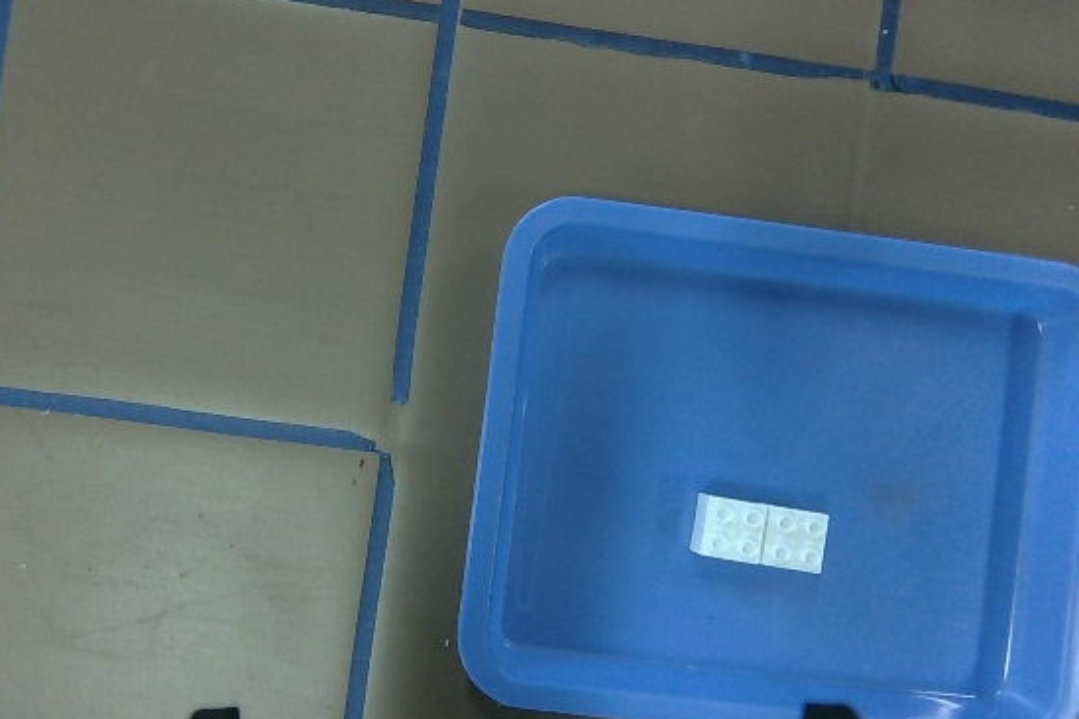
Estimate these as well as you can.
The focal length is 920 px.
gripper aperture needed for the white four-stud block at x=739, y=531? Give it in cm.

2.9 centimeters.

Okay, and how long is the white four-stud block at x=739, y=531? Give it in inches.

2.7 inches.

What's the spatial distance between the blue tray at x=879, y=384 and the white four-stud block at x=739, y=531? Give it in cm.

11.8 centimeters.

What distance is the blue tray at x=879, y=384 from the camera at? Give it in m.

0.499 meters.

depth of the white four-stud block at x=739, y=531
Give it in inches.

18.4 inches.

